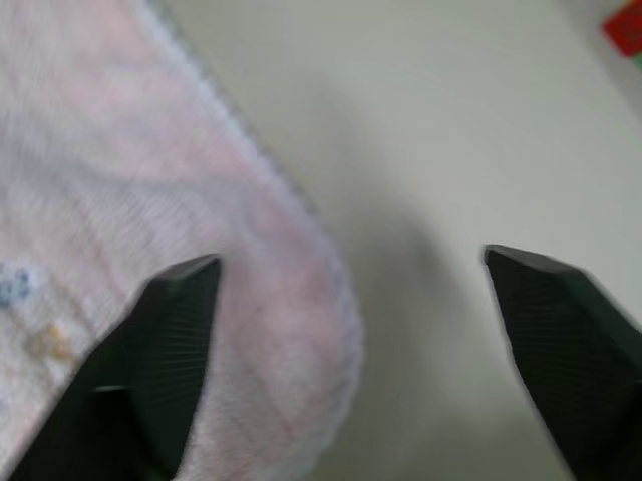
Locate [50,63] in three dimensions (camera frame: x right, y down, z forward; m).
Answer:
(-0.097, -0.064, 0.142)

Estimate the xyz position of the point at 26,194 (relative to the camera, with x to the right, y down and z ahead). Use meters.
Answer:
(-0.089, -0.014, 0.120)

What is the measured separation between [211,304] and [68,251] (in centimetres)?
5.8

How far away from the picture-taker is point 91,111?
0.141 metres

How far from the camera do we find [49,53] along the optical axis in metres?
0.143

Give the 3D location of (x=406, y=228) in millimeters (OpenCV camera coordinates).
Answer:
(39, -4, 172)

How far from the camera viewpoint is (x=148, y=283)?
74 millimetres

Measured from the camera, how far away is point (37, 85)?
0.138m

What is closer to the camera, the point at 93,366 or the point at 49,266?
the point at 93,366

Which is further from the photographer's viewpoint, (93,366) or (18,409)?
(18,409)

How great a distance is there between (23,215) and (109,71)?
0.218ft

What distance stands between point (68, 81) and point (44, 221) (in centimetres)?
5.8

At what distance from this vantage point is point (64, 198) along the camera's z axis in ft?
0.405

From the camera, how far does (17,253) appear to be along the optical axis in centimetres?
11.4

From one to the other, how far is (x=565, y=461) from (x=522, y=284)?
3.4 cm

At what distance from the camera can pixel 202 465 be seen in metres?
0.109

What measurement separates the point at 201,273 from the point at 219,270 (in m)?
0.015

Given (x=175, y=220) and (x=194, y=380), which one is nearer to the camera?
(x=194, y=380)

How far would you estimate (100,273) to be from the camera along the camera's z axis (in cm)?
12.0

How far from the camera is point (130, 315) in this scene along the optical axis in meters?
0.067
